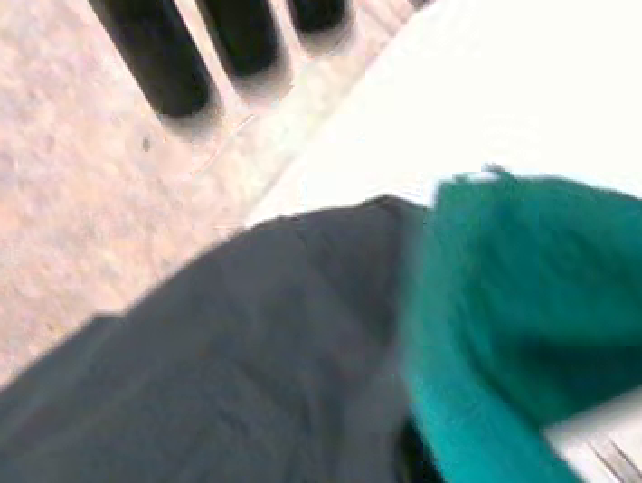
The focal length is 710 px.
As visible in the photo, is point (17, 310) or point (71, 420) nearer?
point (71, 420)

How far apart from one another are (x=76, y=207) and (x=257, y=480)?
39.6 cm

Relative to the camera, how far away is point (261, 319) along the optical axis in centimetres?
25.4

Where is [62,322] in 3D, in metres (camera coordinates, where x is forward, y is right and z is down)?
(0.586, -0.197, 0.062)

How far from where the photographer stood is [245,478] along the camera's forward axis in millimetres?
224

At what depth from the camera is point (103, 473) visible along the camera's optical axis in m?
0.258

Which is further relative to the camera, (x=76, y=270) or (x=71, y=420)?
(x=76, y=270)

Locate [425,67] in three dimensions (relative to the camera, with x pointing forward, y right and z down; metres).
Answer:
(0.485, 0.073, -0.121)

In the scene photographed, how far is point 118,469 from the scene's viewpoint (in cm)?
25.5

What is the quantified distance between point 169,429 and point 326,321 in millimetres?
69

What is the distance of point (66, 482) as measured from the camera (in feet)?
0.867

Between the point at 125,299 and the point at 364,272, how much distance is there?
40.5 centimetres

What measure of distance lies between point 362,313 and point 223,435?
0.207 feet

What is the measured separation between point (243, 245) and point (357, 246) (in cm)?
6.1

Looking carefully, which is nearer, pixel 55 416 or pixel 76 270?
pixel 55 416

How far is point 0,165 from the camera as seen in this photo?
54.8 centimetres

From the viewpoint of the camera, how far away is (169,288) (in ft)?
0.986

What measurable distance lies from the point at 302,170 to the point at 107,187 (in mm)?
148

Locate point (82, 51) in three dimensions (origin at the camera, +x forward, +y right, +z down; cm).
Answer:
(54.3, -17.3, -14.0)

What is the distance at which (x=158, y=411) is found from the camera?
0.858ft

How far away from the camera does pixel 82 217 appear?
1.873ft
